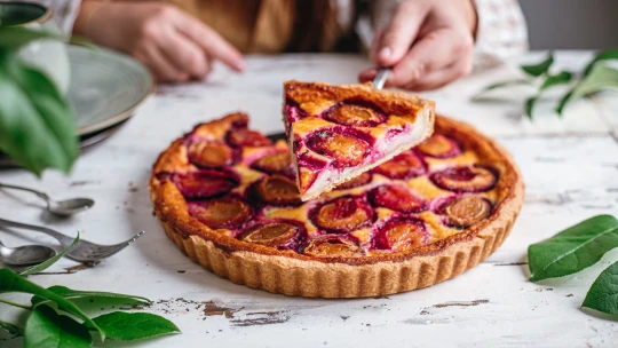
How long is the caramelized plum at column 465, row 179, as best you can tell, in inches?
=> It measures roughly 1.8 in.
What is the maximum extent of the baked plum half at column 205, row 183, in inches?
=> That's around 1.7 in.
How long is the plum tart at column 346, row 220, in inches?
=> Best guess, 9.5 in.
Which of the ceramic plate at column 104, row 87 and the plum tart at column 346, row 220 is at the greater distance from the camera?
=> I'd go with the ceramic plate.
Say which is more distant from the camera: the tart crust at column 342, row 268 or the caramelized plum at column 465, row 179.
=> The caramelized plum, it's more distant.
